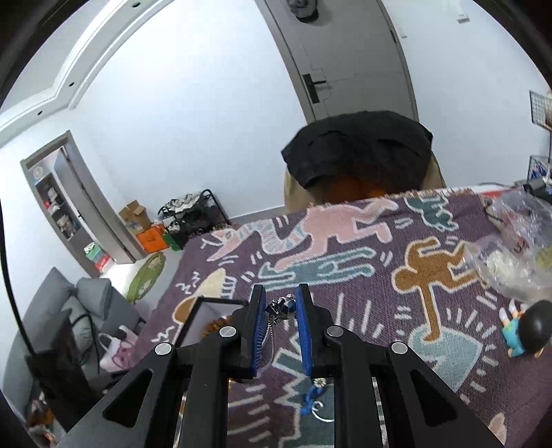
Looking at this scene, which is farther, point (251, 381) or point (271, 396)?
point (251, 381)

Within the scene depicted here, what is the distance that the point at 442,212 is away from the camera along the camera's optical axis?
0.343m

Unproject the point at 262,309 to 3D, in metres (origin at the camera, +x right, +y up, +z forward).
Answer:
(-0.009, -0.036, 0.101)

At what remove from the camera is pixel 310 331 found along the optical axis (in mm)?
83

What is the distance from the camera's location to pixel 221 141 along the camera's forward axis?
5.270 ft

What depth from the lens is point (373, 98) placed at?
47.49 inches

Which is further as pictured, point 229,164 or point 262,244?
point 229,164

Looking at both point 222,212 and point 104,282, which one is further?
point 222,212

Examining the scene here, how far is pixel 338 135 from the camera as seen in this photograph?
572mm

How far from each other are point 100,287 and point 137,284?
94.2 centimetres

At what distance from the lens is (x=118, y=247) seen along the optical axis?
2389 millimetres

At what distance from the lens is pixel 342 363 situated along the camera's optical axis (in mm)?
61

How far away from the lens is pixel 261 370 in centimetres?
26.0

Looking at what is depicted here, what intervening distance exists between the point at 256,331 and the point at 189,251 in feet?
1.764

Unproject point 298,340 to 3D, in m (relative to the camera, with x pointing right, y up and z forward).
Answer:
(0.027, -0.149, 0.282)

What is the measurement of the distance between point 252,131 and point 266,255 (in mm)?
1395

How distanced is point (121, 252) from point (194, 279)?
286.5 cm
